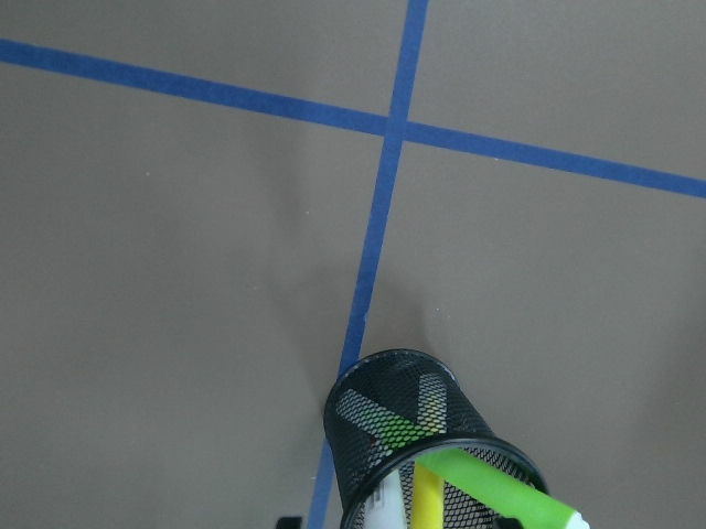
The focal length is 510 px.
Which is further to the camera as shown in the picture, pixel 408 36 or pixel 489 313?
pixel 489 313

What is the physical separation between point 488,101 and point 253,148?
0.122 m

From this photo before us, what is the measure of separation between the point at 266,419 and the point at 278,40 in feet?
0.651

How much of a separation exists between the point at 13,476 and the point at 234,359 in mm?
133

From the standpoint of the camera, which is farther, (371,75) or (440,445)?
(371,75)

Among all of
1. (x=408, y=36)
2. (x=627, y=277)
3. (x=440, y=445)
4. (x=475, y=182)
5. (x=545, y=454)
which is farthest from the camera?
(x=545, y=454)

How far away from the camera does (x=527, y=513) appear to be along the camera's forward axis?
0.645 ft

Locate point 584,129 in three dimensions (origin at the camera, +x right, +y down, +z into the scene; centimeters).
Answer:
(12.4, -7.2, 27.3)

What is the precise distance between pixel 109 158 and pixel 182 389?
0.124 m

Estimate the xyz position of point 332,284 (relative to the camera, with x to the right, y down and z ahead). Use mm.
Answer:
(-11, 12, 272)

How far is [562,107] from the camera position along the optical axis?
26.8cm

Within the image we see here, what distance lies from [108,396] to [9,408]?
0.162ft

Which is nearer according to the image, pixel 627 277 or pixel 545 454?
pixel 627 277

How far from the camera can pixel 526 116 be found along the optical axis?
26.6 centimetres

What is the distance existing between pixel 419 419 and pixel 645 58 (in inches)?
8.74

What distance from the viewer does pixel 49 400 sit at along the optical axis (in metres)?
0.264

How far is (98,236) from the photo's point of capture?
248 mm

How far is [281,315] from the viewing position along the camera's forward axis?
272 millimetres

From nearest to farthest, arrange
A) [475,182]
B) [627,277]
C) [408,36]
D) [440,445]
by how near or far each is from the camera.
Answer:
[440,445] < [408,36] < [475,182] < [627,277]

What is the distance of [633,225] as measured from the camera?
0.291 meters

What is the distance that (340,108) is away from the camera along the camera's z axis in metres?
0.251

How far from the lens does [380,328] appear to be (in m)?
0.282

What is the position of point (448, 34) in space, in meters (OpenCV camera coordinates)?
(0.047, -0.113, 0.251)
